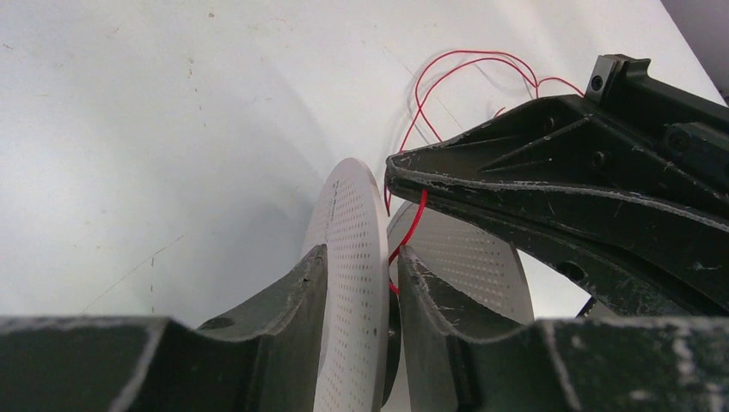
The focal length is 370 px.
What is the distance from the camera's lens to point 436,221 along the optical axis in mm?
228

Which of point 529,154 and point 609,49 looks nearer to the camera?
point 529,154

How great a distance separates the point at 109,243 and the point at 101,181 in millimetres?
47

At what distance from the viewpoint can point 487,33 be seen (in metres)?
0.42

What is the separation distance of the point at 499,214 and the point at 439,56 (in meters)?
0.30

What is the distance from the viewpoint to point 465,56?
1.328 feet

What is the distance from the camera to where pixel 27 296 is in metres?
0.25

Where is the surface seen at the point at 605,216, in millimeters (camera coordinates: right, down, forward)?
(76, 3, 117)

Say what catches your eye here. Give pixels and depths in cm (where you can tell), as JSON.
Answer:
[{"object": "thin red cable", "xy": [419, 215]}, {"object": "spool", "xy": [351, 207], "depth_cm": 18.0}]

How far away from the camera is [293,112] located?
33.0cm

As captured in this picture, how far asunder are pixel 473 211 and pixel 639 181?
2.19 inches

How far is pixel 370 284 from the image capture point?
139 millimetres

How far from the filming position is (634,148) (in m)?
0.12

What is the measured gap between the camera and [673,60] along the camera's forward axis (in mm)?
532

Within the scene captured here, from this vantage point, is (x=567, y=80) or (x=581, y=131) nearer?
(x=581, y=131)

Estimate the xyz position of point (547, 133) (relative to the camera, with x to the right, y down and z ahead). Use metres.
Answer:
(0.078, -0.032, 0.160)

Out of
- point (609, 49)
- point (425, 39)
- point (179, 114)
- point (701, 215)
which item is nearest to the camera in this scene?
point (701, 215)
